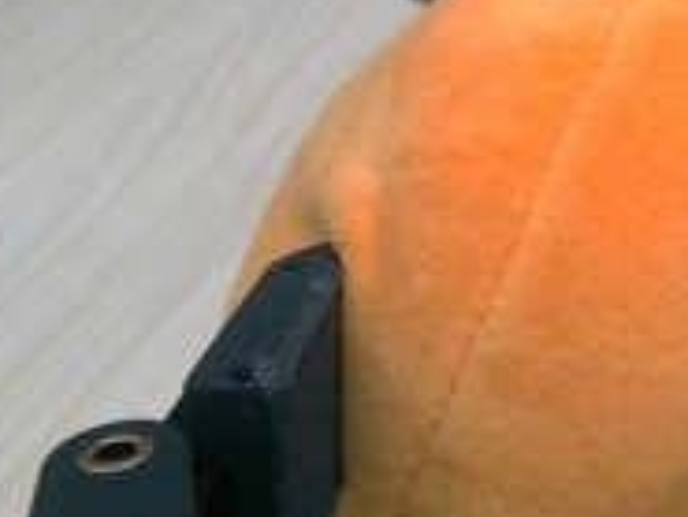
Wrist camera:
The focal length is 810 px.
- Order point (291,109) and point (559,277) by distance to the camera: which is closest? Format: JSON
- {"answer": "point (559,277)"}
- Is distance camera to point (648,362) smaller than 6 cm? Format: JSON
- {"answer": false}
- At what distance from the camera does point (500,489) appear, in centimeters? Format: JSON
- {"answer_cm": 7.6}
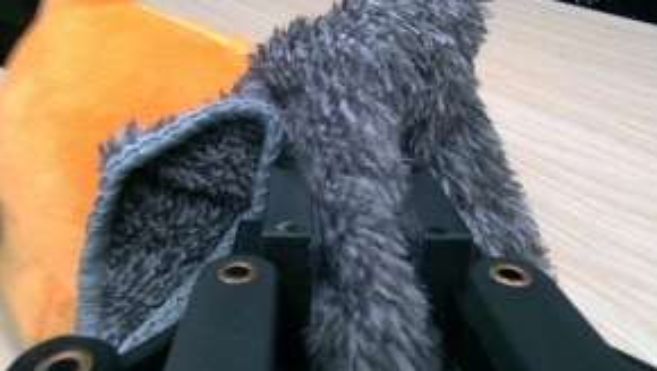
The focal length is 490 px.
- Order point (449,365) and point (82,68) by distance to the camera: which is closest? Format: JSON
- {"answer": "point (449,365)"}
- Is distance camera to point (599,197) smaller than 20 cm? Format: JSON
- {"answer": false}
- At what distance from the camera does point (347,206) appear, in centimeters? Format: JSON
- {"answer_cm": 8.0}
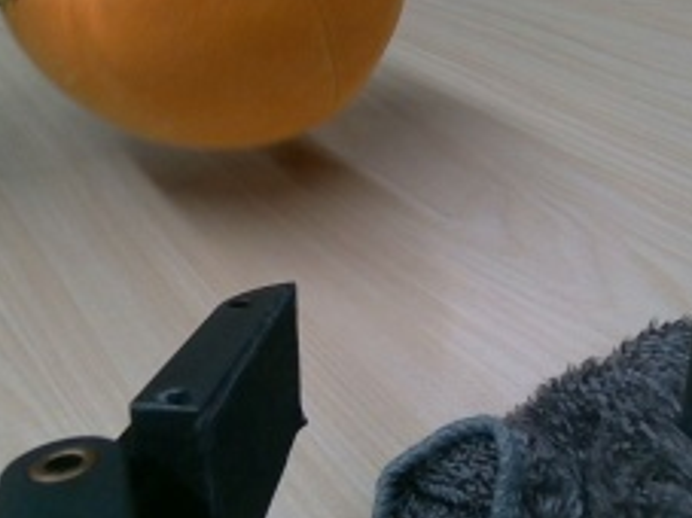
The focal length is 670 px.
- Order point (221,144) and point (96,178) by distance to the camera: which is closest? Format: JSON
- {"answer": "point (221,144)"}
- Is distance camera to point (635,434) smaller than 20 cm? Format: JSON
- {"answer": true}
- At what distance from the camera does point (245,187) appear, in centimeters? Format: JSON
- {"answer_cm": 29.0}
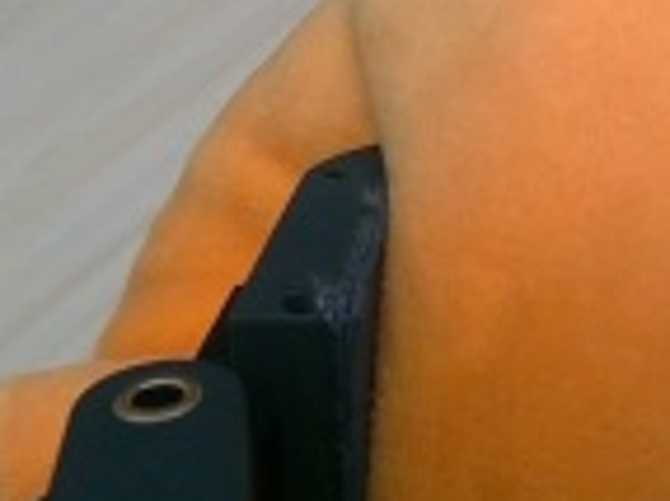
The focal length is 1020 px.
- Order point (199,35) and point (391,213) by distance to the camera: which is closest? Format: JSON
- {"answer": "point (391,213)"}
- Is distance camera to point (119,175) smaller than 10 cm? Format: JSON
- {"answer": false}
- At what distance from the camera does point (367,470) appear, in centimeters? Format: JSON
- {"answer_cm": 8.7}
